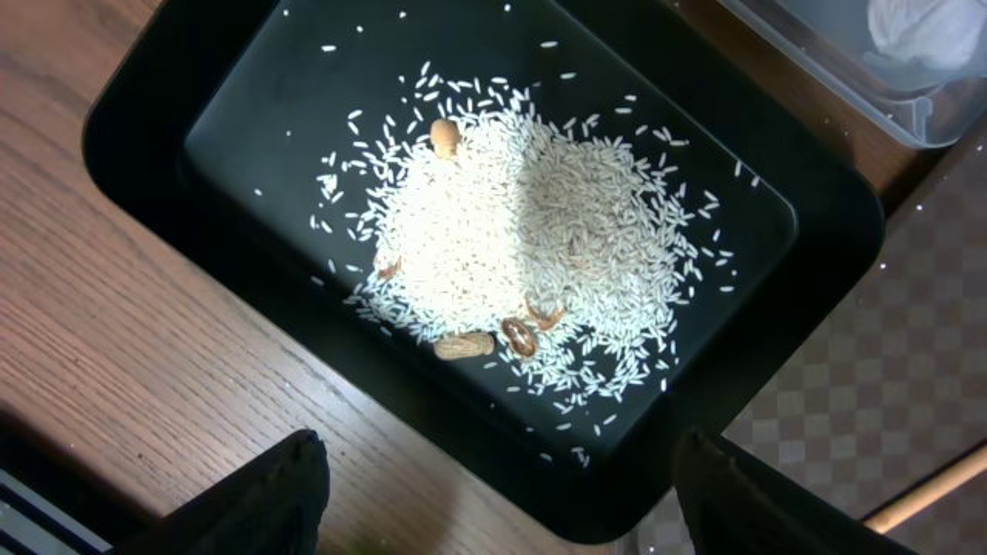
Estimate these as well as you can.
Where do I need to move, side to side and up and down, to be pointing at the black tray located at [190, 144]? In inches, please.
5 to the left, 1 up

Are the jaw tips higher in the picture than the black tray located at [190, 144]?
no

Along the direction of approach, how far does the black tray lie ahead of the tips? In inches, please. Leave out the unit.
6

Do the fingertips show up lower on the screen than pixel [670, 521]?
no

